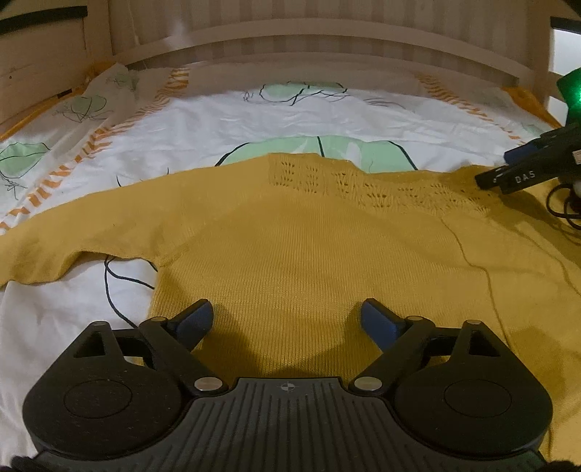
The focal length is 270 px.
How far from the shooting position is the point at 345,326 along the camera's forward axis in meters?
0.121

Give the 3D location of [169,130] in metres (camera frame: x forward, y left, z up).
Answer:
(0.395, 0.197, 0.187)

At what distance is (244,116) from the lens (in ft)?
1.375

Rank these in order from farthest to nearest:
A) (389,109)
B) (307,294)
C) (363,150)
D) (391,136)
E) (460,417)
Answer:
(389,109), (391,136), (363,150), (307,294), (460,417)

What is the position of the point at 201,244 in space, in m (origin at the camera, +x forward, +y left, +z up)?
(0.172, 0.056, -0.002)

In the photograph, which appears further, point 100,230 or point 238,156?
point 238,156

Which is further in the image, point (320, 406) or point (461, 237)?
point (461, 237)

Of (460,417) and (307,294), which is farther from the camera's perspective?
(307,294)

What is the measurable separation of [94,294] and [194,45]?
100.8cm

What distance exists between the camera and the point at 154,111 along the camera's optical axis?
52.1 cm

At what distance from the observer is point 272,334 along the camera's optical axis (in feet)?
0.392

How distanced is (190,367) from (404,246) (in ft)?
0.457

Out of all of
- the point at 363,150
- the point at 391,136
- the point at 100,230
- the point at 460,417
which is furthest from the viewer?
the point at 391,136

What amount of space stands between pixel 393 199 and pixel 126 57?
3.889 feet

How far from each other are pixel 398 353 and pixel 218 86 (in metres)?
0.824

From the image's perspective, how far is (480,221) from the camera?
16.8 cm

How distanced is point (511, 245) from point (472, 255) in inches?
1.73

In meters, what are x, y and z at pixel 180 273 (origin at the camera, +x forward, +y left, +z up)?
(0.152, 0.063, -0.018)

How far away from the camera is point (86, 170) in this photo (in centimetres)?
30.1

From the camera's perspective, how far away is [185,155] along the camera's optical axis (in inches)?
12.06

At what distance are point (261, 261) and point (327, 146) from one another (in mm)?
175

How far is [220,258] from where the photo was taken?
0.161 meters

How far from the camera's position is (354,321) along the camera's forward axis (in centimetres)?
12.3
